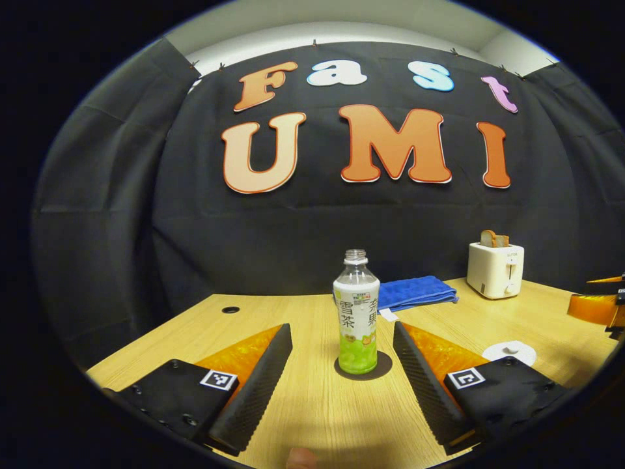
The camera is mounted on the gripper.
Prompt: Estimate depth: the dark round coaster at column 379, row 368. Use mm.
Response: The camera sees the dark round coaster at column 379, row 368 at a depth of 232 mm.

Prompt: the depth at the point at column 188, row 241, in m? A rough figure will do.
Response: Measured from the camera, the point at column 188, row 241 is 0.71 m away.

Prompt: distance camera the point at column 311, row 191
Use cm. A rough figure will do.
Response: From the viewpoint of this photo, the point at column 311, row 191 is 61 cm away.

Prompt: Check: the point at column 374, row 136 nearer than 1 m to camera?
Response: Yep.

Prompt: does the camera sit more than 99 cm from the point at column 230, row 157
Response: Nope.

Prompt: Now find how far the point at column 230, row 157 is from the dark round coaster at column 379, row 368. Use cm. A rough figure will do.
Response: The distance from the dark round coaster at column 379, row 368 to the point at column 230, row 157 is 77 cm.

